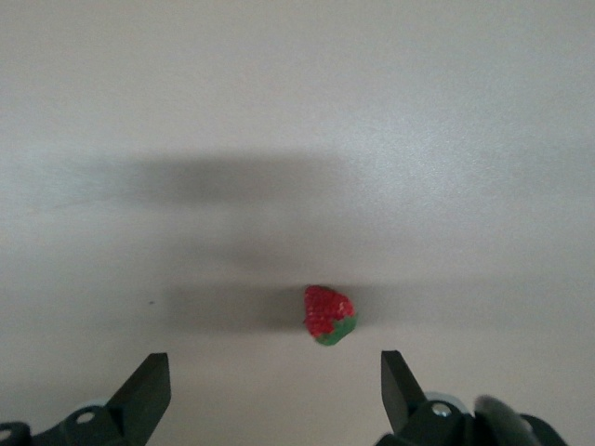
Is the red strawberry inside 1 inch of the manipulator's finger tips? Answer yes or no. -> no
